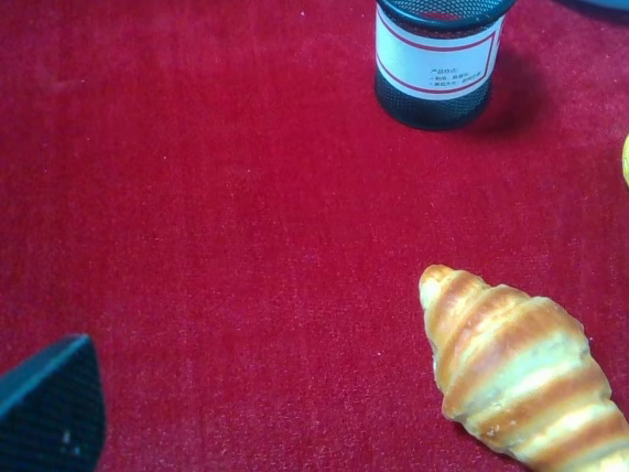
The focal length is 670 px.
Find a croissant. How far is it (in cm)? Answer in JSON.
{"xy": [518, 375], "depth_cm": 32.0}
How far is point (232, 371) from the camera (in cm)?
37.3
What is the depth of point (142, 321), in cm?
39.0
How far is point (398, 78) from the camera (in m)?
0.43
